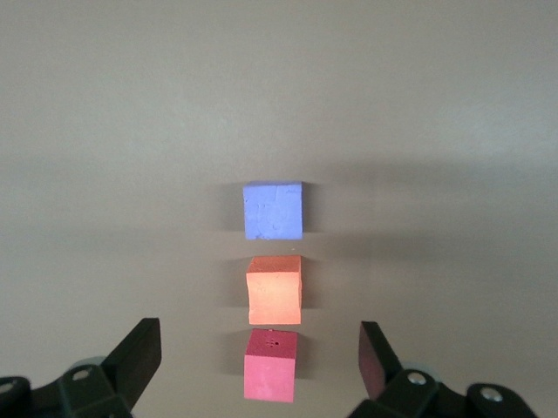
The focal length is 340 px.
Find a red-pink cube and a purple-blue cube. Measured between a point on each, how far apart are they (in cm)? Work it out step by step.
Red-pink cube: at (270, 357), depth ~ 39.6 cm
Purple-blue cube: at (272, 202), depth ~ 36.0 cm
Difference across the image ~ 18.1 cm
Depth difference = 39.6 - 36.0 = 3.6 cm
Total distance = sqrt(difference across the image**2 + depth difference**2) = sqrt(18.1**2 + 3.6**2) = 18.5 cm
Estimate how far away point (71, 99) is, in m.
0.411
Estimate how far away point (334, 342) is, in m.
0.447
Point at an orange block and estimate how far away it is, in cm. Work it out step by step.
Location: (274, 280)
Edges: (274, 256), (274, 323)
Span in the image = 323 - 256 = 67 px
True span ~ 8.0 cm
Depth = focal length * true span / span in the image = 340 * 8.0 / 67 = 40.6 cm
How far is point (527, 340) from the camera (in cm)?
42.7
